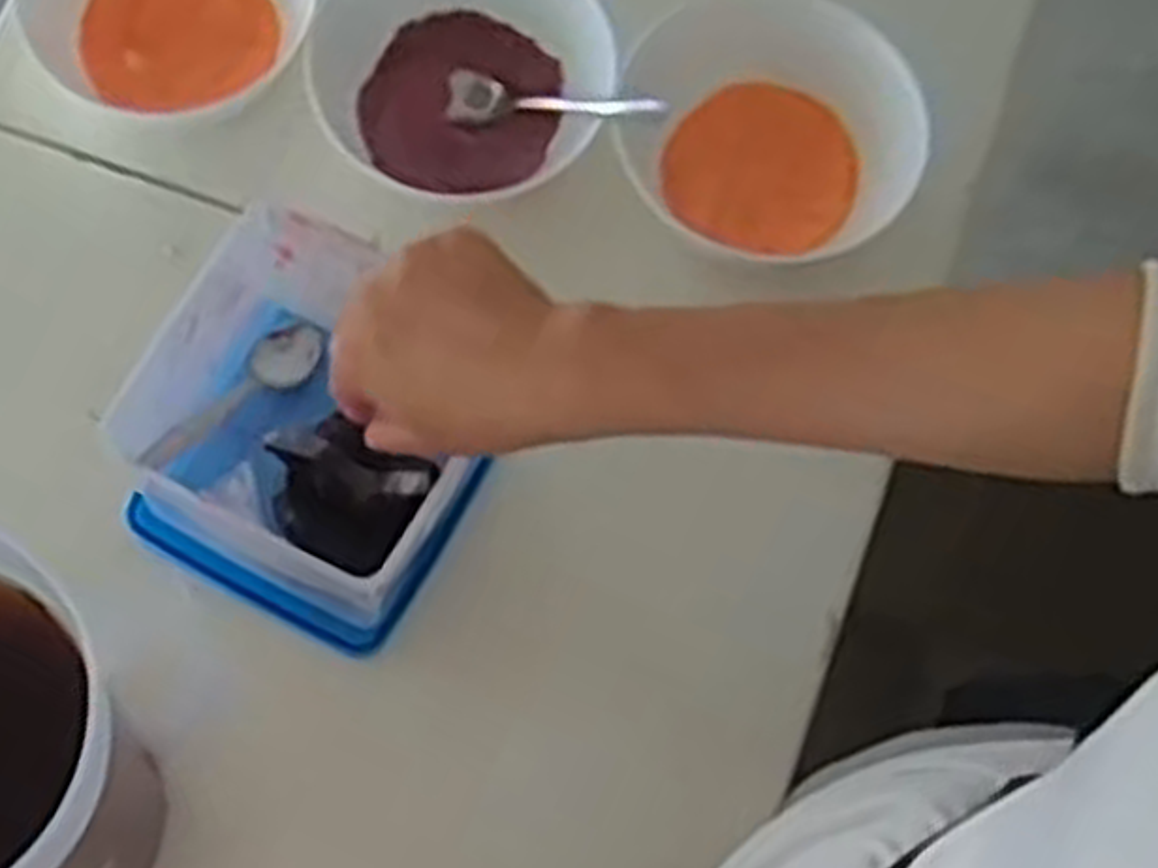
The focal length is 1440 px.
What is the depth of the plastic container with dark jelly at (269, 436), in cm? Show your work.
Opposite edges: (376, 249), (184, 567)
Physical size ≈ 16.7 cm
Size in pixels = sqrt((376 - 184)^2 + (567 - 249)^2) = 371 px
Distance = focal length * physical size / size in pixels = 1440 * 16.7 / 371 = 64.8 cm
